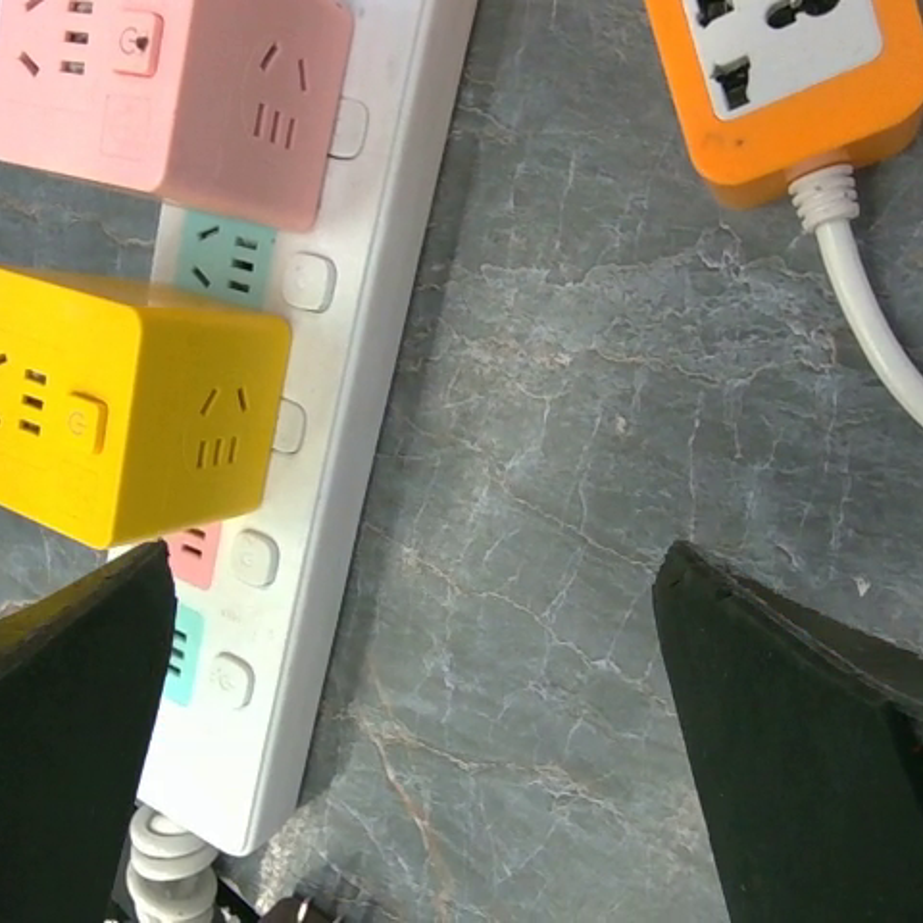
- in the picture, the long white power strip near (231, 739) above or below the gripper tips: below
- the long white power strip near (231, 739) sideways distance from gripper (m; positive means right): -0.059
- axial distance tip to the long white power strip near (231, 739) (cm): 1.7
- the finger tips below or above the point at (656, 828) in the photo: above
